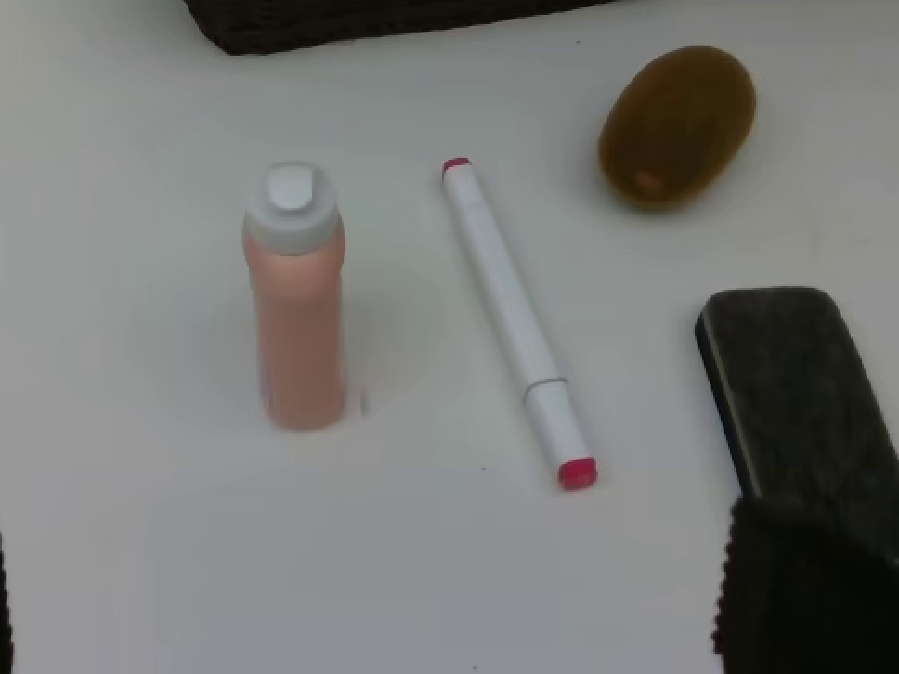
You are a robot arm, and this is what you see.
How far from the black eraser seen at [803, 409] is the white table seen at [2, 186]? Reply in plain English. The distance is about 34.3cm.
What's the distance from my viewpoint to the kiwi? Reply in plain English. Roughly 46.2cm.
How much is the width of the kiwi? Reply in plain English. Around 5.3cm, I'd say.
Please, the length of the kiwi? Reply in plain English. I'd say 7.5cm.
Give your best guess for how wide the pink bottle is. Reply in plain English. The pink bottle: about 2.9cm.
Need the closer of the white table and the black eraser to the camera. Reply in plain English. Looks like the black eraser.
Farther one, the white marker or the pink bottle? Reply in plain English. The white marker.
